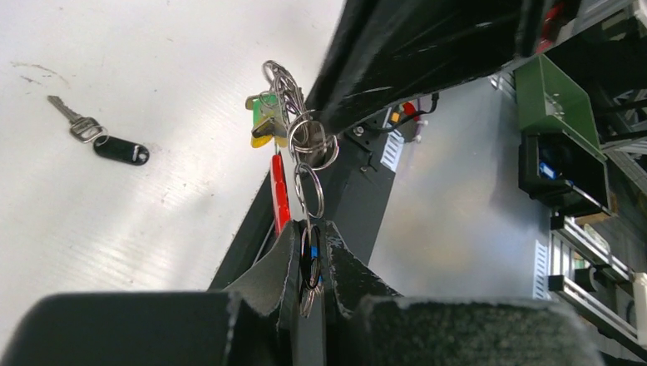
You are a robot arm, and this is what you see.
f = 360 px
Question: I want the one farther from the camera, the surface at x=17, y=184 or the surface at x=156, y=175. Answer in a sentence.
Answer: I'd go with the surface at x=156, y=175.

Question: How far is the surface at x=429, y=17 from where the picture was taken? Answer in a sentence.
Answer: Its depth is about 13.0 cm.

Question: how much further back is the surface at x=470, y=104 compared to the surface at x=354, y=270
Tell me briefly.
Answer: Around 58.5 cm, I think.

